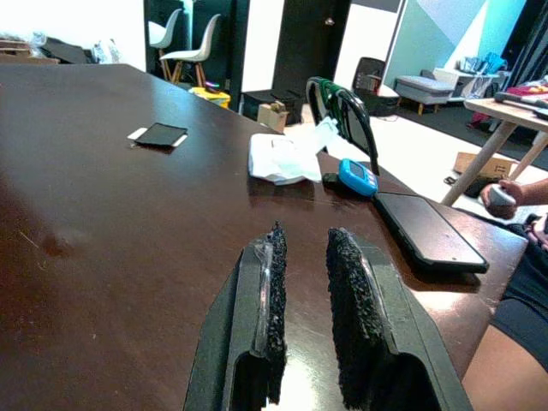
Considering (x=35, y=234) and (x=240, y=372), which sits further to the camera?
(x=35, y=234)

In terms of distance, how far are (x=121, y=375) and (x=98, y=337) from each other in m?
0.04

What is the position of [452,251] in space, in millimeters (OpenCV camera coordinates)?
(184, 53, 356)

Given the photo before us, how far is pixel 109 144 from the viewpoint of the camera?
51.6 cm

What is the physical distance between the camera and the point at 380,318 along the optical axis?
71 mm

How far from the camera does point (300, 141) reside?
0.51m

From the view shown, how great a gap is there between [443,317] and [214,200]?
0.27 metres

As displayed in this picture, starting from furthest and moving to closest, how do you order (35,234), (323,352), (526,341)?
(526,341) → (35,234) → (323,352)

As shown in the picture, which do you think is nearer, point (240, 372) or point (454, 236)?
point (240, 372)

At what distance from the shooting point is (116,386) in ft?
0.66

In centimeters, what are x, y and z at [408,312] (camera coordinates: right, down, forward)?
(2.8, 2.4, 7.3)

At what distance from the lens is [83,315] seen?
9.53 inches

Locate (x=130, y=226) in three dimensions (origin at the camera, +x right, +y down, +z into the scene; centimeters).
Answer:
(-14.3, 2.6, 34.6)

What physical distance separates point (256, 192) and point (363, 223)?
0.14 meters

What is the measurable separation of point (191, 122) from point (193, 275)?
41.5cm

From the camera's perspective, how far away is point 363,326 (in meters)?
0.07

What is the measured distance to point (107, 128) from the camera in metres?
0.57

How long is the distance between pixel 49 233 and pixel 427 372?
1.139ft

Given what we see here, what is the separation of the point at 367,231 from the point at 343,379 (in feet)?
1.11

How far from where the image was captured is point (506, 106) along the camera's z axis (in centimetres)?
119.8

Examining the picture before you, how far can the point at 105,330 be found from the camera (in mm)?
235

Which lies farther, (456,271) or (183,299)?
(456,271)

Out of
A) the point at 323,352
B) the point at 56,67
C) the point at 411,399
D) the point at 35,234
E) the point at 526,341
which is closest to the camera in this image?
the point at 411,399
